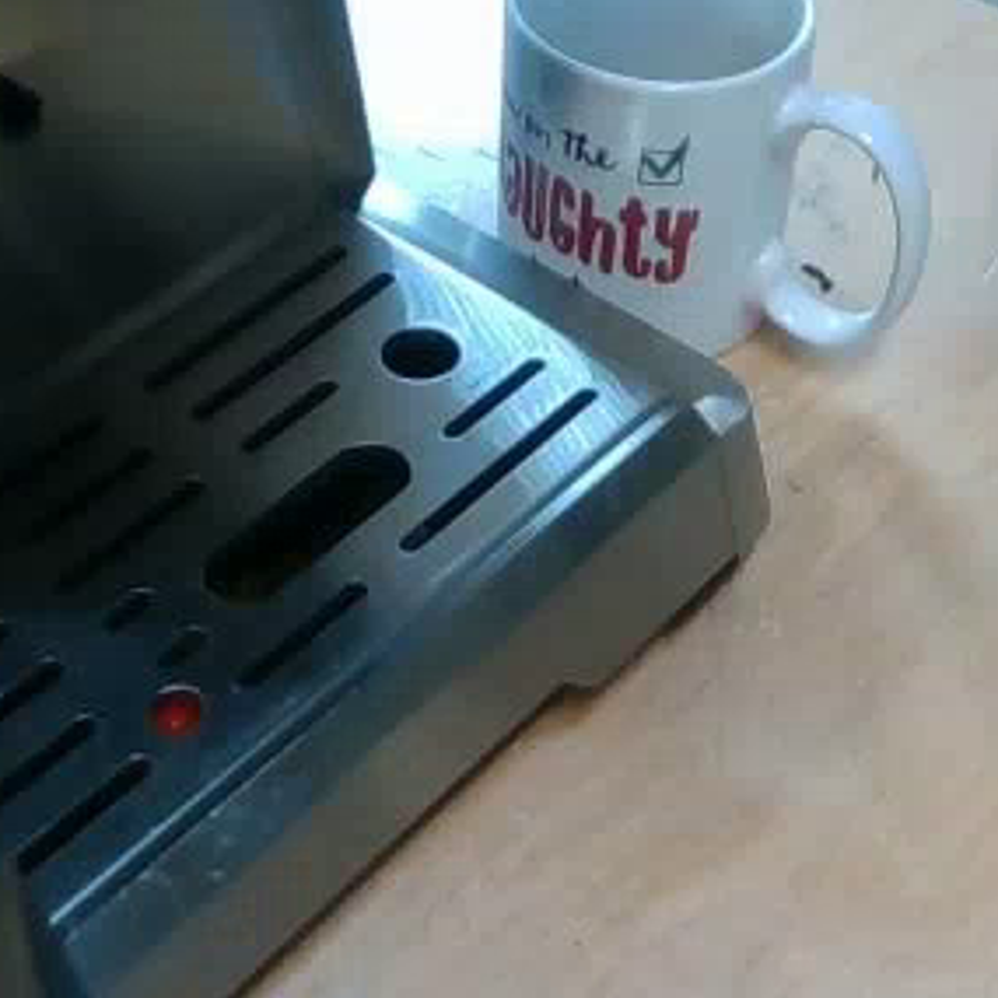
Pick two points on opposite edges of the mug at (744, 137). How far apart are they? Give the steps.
Physical size ~ 10.6 cm
Edge pixels: (503, 125), (916, 147)
Size in pixels = sqrt((916 - 503)**2 + (147 - 125)**2) = 414 px
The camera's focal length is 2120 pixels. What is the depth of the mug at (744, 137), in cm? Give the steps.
Depth = focal length * physical size / size in pixels = 2120 * 10.6 / 414 = 54.3 cm
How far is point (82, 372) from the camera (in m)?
0.482
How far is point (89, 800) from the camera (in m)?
0.403
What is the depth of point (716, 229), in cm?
54.7
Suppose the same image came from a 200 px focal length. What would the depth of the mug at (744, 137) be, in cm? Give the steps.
Depth = focal length * physical size / size in pixels = 200 * 10.6 / 414 = 5.1 cm
